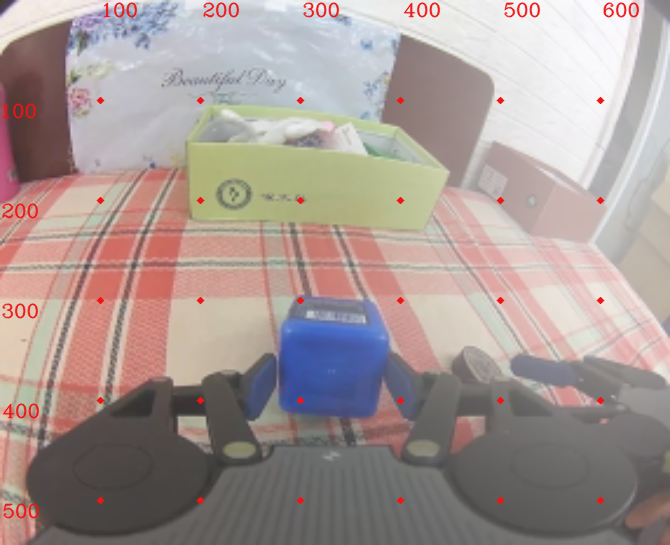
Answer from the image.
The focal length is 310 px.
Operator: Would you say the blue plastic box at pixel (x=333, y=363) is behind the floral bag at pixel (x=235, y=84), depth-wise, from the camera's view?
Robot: no
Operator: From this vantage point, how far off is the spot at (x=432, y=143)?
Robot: about 48.5 centimeters
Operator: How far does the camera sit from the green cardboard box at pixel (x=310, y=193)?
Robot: about 30.8 centimeters
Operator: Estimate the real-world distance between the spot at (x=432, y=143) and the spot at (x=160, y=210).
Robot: about 44.1 centimeters
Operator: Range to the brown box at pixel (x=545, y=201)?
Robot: about 42.4 centimeters
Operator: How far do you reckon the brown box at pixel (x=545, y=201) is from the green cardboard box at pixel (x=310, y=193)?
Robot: about 40.4 centimeters
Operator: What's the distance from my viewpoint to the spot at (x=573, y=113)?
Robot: about 50.4 centimeters
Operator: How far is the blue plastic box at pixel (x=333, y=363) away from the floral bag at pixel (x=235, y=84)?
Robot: about 39.0 centimeters
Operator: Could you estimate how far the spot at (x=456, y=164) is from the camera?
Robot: about 52.4 centimeters
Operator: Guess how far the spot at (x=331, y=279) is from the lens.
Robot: about 27.9 centimeters
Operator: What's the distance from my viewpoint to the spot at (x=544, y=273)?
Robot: about 39.4 centimeters
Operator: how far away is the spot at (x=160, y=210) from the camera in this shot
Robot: about 29.9 centimeters
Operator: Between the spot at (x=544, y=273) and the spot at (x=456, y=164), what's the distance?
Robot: about 26.2 centimeters
